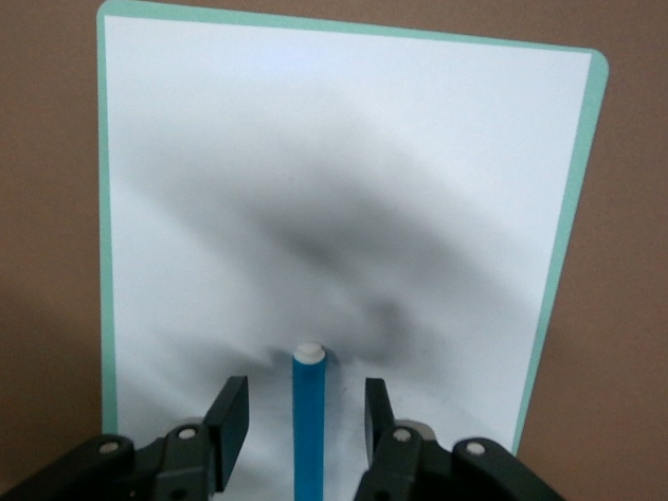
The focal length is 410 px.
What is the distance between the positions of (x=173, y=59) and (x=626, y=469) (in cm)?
30.3

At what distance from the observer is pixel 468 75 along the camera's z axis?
0.18 metres

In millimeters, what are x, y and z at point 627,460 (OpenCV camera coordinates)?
(153, 110, 211)

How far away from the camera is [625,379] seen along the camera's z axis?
7.96 inches

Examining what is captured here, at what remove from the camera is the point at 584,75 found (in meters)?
0.17

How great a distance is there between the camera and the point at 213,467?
112mm

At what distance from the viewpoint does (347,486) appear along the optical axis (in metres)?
0.22

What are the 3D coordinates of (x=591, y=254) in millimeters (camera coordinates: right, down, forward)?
(121, 2, 191)

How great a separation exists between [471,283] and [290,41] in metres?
0.14

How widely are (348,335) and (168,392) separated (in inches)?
3.98

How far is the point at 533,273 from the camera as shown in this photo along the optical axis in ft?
0.63

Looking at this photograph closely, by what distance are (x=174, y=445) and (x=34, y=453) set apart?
18.3 cm

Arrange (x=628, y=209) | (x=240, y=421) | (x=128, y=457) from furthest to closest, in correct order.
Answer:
(x=628, y=209), (x=240, y=421), (x=128, y=457)

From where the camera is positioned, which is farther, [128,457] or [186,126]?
[186,126]

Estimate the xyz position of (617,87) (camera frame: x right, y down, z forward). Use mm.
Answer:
(123, -71, 176)

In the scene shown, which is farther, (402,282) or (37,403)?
(37,403)

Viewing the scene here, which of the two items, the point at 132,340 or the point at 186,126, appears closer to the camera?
the point at 186,126

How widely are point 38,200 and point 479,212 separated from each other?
0.698 feet

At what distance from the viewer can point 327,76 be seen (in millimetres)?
181

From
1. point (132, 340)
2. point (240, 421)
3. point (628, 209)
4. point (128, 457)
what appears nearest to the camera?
point (128, 457)

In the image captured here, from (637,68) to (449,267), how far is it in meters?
0.12

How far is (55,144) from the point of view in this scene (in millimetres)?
194

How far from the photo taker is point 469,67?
0.18m
